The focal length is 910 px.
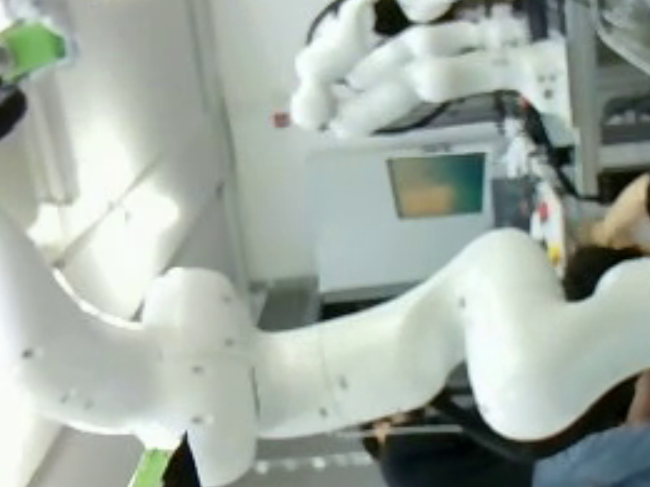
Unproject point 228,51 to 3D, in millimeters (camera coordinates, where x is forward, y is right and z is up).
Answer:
(5668, -620, 1208)

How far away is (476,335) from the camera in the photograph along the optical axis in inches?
34.09

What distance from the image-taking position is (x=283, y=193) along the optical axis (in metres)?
5.850

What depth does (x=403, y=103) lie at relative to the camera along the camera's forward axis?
228.7 cm

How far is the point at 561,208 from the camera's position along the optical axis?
221.9 cm

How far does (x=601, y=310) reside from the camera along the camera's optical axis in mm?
851

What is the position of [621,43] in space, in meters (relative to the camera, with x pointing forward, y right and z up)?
(0.792, 0.270, 0.183)

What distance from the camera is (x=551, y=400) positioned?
2.753 feet

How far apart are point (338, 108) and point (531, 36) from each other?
1.797ft

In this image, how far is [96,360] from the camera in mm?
782

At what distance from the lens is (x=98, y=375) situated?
783mm

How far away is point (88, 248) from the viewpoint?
12.194 ft

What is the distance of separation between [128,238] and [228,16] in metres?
2.032

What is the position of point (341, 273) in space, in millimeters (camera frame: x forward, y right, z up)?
(5204, 89, -172)

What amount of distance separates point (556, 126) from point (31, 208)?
1.934m
